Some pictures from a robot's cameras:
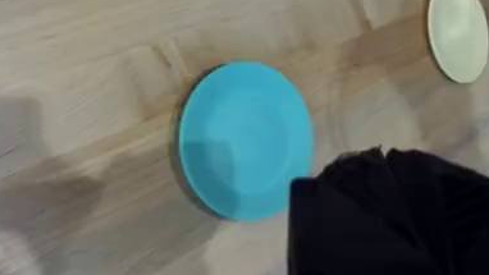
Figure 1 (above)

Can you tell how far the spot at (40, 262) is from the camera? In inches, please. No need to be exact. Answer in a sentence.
That's 11 in.
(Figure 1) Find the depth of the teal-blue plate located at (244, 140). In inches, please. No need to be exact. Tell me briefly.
Maybe 13 in.
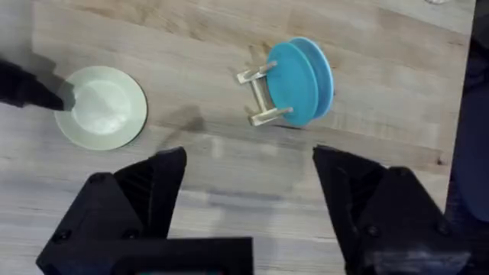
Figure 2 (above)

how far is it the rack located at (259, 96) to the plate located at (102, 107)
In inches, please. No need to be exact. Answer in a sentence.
My estimate is 9 in.
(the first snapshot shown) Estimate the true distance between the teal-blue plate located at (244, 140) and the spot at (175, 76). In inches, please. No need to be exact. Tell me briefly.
About 3 in.
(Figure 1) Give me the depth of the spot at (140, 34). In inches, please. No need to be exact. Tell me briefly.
About 12 in from the camera.
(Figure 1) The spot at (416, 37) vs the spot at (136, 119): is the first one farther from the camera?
Yes.
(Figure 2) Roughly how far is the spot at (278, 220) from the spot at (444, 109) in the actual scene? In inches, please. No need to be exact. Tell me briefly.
15 in or so.
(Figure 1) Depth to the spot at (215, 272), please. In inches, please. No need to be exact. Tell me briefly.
Roughly 13 in.
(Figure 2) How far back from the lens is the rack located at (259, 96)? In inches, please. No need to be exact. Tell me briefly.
17 in from the camera.
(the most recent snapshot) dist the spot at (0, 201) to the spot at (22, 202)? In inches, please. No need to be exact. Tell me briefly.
Roughly 1 in in a straight line.
